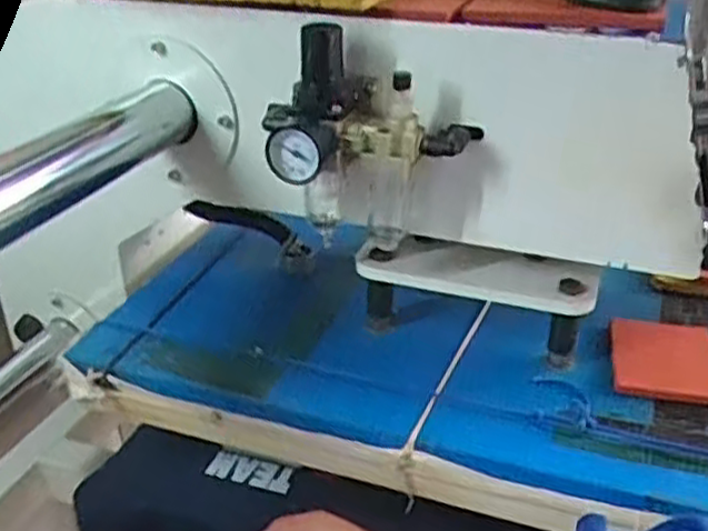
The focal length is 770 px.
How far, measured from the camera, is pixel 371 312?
636mm

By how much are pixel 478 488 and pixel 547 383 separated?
10.3 cm

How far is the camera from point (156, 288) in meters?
0.688

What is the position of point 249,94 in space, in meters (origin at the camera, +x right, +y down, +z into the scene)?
(-0.079, -0.128, 0.580)

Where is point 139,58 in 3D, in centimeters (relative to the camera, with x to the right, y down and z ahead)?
(-16.6, -16.1, 59.9)

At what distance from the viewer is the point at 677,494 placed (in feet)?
1.601

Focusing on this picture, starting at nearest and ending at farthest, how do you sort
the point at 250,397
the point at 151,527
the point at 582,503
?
the point at 582,503, the point at 250,397, the point at 151,527

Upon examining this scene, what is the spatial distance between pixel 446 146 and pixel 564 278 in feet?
0.470

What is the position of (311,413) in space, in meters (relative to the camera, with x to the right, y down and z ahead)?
(-0.031, 0.108, 0.561)

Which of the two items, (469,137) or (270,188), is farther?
(270,188)

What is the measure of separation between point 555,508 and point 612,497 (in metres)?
0.039

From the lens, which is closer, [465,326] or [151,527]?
[465,326]

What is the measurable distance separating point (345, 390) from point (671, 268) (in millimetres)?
253

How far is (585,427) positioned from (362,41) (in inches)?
12.07

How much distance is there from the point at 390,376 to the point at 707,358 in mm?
245

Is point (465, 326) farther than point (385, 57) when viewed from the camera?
Yes

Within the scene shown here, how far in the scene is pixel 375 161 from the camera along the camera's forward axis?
519 millimetres

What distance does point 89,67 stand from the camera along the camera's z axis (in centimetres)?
61.5

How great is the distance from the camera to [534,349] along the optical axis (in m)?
0.602

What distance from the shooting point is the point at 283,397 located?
57.2cm

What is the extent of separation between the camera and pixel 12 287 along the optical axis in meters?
0.795

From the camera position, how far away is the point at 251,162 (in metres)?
0.613

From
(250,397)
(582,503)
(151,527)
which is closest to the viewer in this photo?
(582,503)
